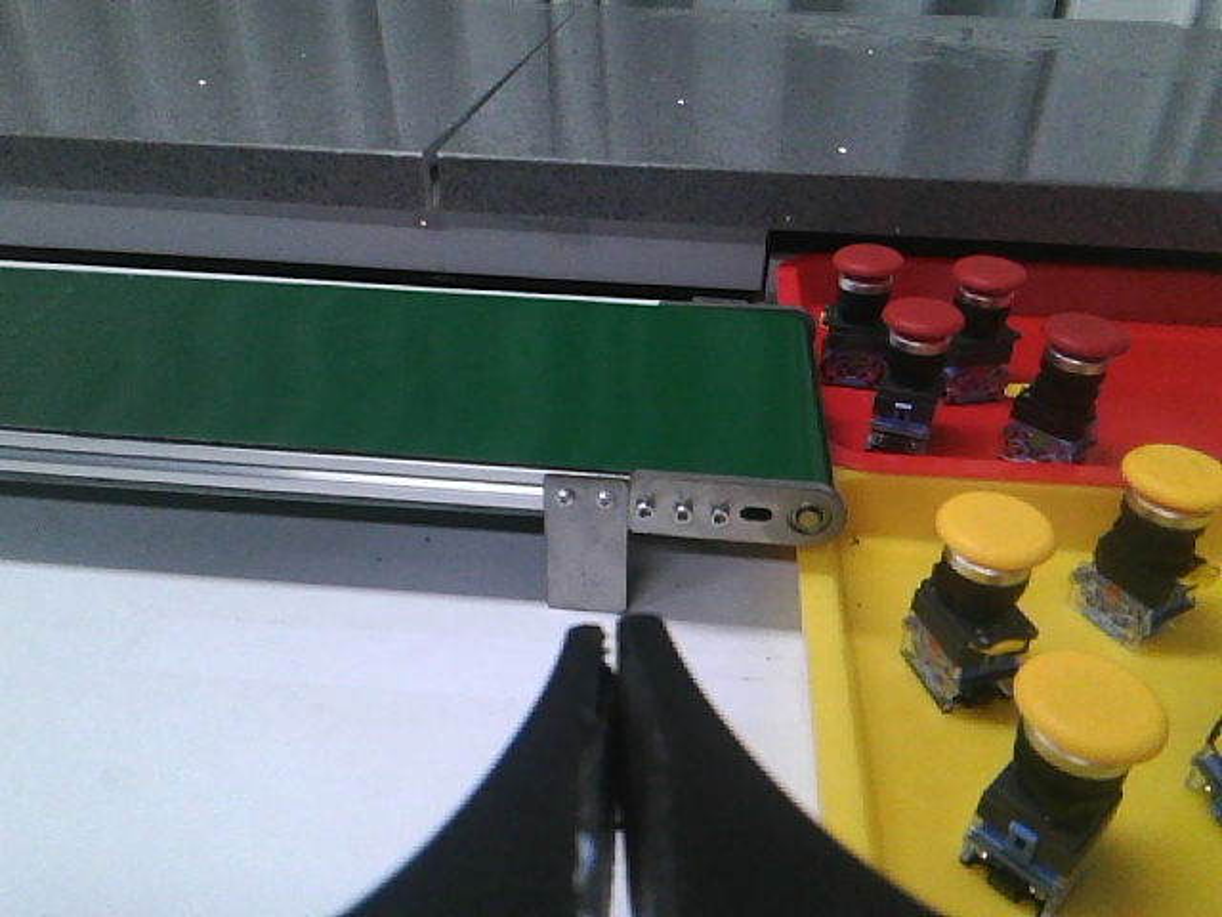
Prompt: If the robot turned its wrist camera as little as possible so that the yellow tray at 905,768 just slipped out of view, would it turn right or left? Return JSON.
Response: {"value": "left"}

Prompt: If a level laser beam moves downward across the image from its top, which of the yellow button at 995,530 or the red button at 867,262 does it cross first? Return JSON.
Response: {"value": "the red button"}

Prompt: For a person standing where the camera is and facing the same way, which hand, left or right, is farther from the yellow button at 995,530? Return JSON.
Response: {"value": "left"}

